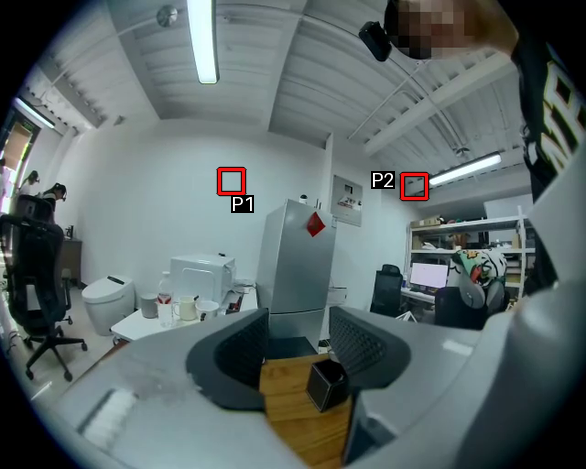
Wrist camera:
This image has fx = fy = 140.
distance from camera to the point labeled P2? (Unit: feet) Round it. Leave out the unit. 7
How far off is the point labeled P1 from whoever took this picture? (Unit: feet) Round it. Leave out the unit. 5
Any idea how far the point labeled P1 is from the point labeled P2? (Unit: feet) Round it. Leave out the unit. 11
